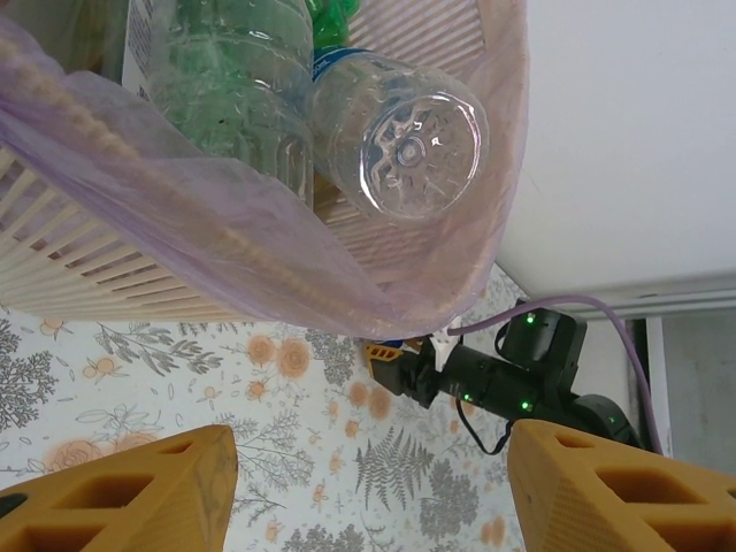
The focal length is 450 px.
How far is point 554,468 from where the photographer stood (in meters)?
0.072

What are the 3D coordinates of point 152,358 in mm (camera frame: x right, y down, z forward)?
(-170, 66, 364)

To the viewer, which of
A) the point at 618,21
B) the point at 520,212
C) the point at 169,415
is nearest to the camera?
the point at 169,415

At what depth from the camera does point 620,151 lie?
24.76 inches

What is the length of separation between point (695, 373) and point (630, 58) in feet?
2.087

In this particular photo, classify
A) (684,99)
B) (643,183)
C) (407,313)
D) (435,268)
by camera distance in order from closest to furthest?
(407,313)
(435,268)
(684,99)
(643,183)

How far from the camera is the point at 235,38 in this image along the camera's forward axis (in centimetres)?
16.0

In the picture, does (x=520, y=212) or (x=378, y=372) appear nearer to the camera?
(x=378, y=372)

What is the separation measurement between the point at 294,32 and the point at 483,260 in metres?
0.112

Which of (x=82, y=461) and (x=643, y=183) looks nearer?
(x=82, y=461)

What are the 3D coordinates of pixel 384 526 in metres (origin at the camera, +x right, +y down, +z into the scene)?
(0.026, 0.298, 0.537)

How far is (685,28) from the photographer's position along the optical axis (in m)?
0.466

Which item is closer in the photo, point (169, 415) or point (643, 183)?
point (169, 415)

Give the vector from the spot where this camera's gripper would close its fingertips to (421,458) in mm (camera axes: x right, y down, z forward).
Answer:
(77, 210, 513)

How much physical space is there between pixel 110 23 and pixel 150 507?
0.163 m

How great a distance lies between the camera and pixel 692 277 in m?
0.868

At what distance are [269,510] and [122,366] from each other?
0.644 feet

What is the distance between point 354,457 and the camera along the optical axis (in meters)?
0.515

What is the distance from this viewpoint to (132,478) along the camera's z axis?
2.80 inches

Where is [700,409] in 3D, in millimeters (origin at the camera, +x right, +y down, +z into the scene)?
(616, 244, 817)

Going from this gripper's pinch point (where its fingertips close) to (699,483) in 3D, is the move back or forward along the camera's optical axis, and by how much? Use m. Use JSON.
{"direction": "back", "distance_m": 0.029}

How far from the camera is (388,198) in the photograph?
173mm

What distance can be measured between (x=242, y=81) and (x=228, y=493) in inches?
5.23

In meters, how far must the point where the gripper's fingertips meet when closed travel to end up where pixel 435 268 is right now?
0.080

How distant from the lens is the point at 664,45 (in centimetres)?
48.6

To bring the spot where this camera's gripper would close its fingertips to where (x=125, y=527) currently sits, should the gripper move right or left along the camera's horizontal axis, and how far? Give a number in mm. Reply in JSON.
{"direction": "left", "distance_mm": 32}

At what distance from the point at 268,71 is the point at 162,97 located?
3.9 centimetres
